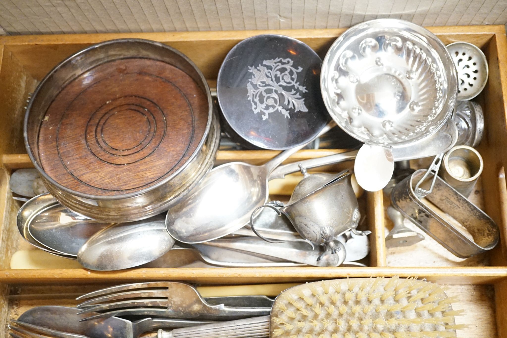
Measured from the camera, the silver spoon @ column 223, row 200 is 43.2 cm away.
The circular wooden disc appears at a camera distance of 41.8 cm.
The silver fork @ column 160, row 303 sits 42.7 cm from the camera.
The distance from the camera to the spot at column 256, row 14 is 43.6 cm.
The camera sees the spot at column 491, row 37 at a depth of 44.1 cm.
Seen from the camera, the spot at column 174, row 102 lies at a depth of 42.2 cm.
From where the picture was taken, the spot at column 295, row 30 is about 44.3 cm away.
